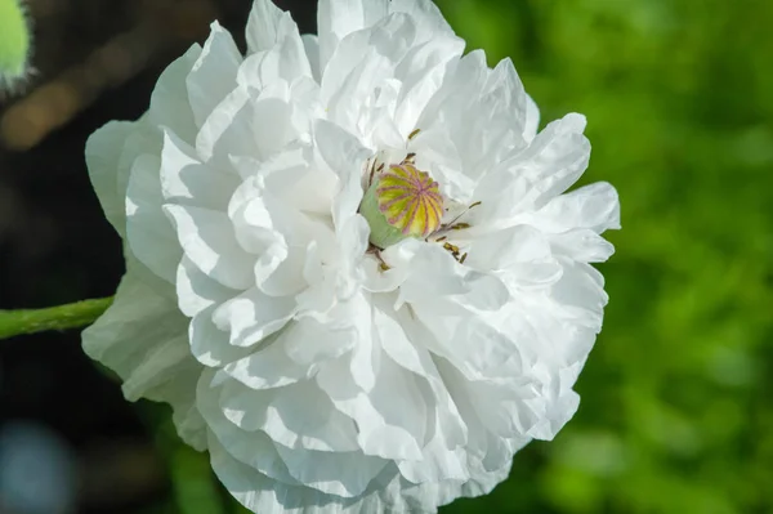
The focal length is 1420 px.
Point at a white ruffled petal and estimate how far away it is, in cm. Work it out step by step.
Pixel: (148, 353)
Endpoints: (116, 293), (204, 447)
Size in pixels = sqrt((204 - 116)^2 + (447 - 293)^2) = 177 px
Real size ≈ 3.4 cm
Depth = focal length * real size / size in pixels = 1420 * 3.4 / 177 = 27.3 cm
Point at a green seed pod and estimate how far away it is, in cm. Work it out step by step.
Pixel: (402, 206)
Endpoints: (370, 236), (433, 180)
Size in pixels = sqrt((433 - 370)^2 + (236 - 180)^2) = 84 px
Real size ≈ 1.6 cm
Depth = focal length * real size / size in pixels = 1420 * 1.6 / 84 = 27.0 cm
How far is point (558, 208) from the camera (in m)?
0.281
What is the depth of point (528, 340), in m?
0.270
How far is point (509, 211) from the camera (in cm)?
27.6
